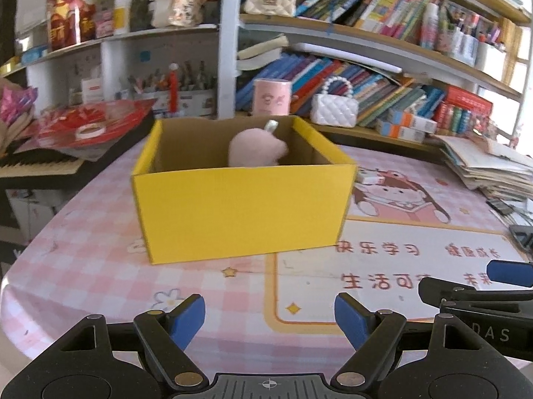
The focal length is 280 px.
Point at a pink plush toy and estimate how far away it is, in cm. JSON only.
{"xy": [257, 148], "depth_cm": 38.7}
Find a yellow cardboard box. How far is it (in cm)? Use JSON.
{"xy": [240, 213], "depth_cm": 29.1}
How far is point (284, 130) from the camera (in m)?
0.46
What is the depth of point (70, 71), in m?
0.80
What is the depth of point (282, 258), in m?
0.34
